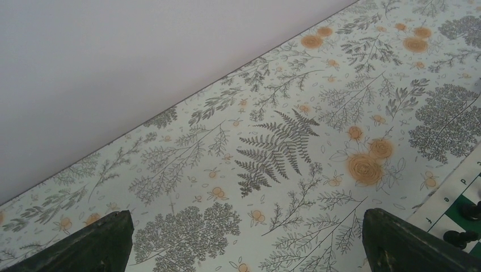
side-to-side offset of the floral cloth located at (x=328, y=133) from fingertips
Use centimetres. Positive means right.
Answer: 11.9
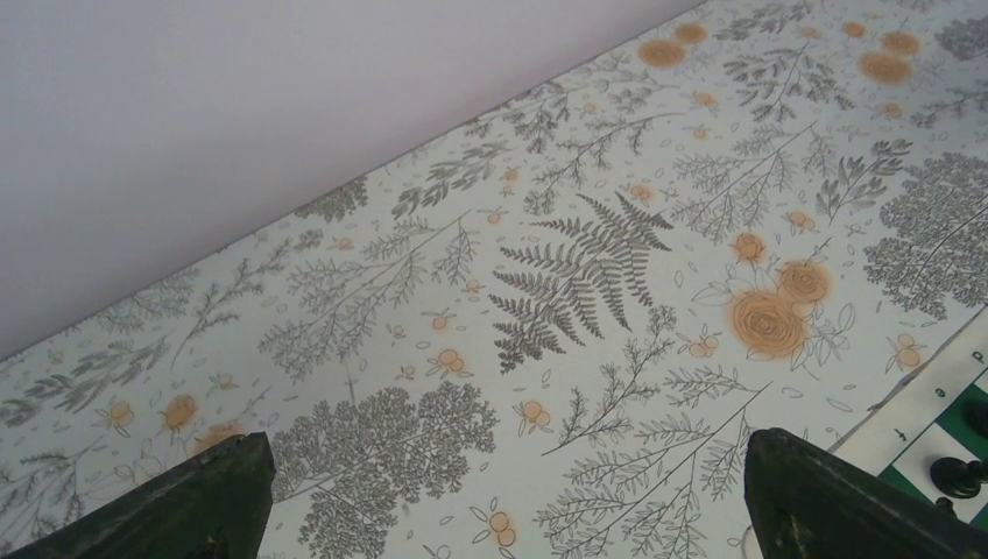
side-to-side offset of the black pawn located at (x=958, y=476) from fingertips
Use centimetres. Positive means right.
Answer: 22.3
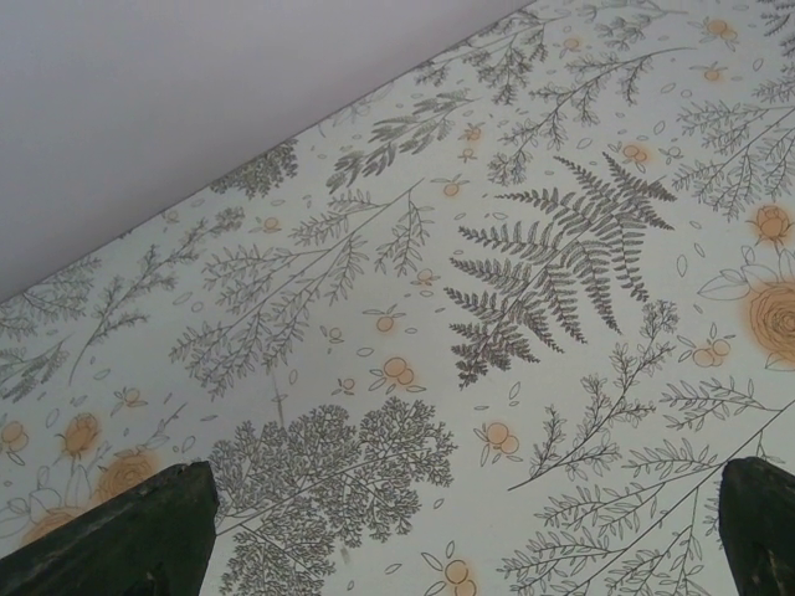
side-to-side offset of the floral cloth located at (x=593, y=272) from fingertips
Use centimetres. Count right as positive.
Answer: 6.8
